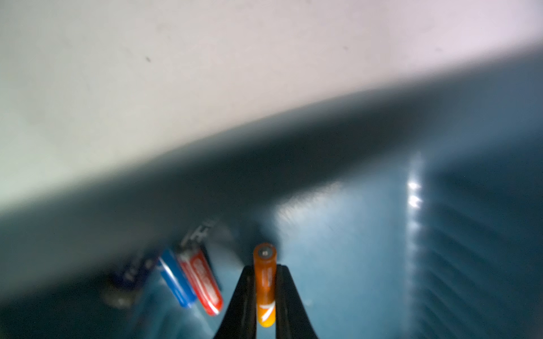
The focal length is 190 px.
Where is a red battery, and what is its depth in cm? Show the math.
Pixel: (191, 257)
Opposite edges: (186, 248), (219, 313)
Size in pixels = sqrt((219 - 186)^2 + (313 - 248)^2) = 73 px
True size ≈ 3.6 cm
Depth = focal length * true size / size in pixels = 190 * 3.6 / 73 = 9.4 cm
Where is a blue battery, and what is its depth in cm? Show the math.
Pixel: (172, 273)
Opposite edges: (162, 254), (189, 306)
Size in pixels = sqrt((189 - 162)^2 + (306 - 254)^2) = 59 px
True size ≈ 2.8 cm
Depth = focal length * true size / size in pixels = 190 * 2.8 / 59 = 9.0 cm
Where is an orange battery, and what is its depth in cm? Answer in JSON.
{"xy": [264, 253], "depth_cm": 8.6}
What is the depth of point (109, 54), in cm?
6.3
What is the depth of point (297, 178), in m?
0.09
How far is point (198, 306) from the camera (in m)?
0.11
